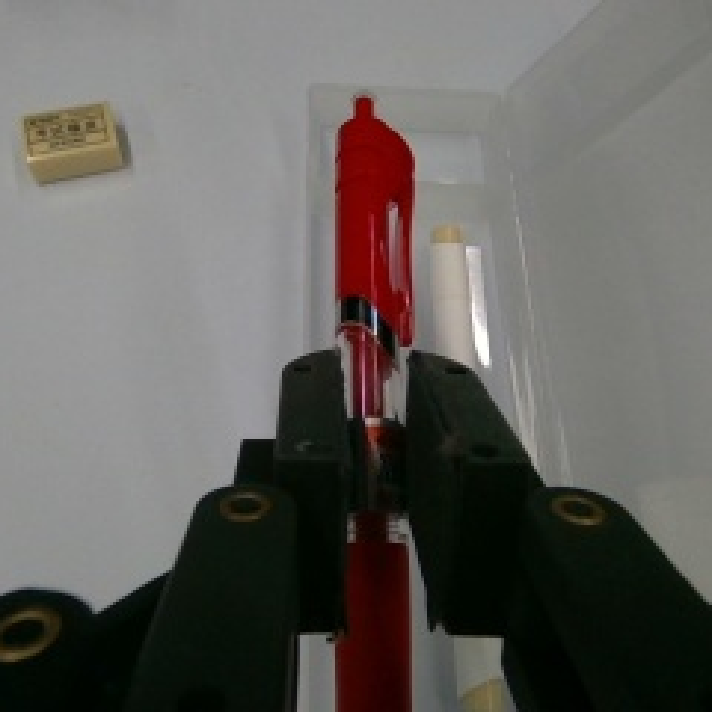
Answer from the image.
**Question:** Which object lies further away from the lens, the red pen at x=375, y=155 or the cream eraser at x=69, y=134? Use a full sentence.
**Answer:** Of the red pen at x=375, y=155 and the cream eraser at x=69, y=134, the more distant from the viewpoint is the cream eraser.

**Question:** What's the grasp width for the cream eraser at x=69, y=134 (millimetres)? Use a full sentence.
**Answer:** The width across the cream eraser at x=69, y=134 works out to 23 millimetres.

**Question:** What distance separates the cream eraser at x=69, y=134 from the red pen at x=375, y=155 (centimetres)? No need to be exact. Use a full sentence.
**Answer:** From the cream eraser at x=69, y=134 to the red pen at x=375, y=155 it is 16 centimetres.

